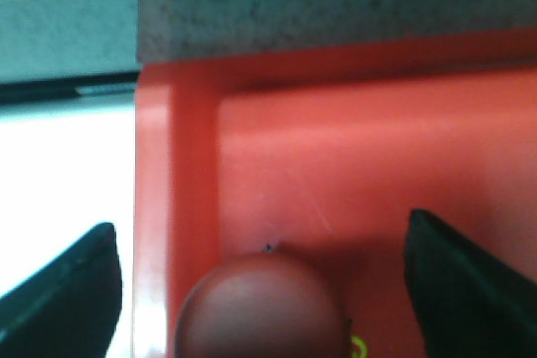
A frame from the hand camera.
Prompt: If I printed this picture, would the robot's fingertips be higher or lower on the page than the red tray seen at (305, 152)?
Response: lower

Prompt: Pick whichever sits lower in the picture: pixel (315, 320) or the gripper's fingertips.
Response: pixel (315, 320)

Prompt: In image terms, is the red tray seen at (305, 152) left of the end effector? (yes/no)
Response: no

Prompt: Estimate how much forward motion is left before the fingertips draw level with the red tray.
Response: 2.8 inches

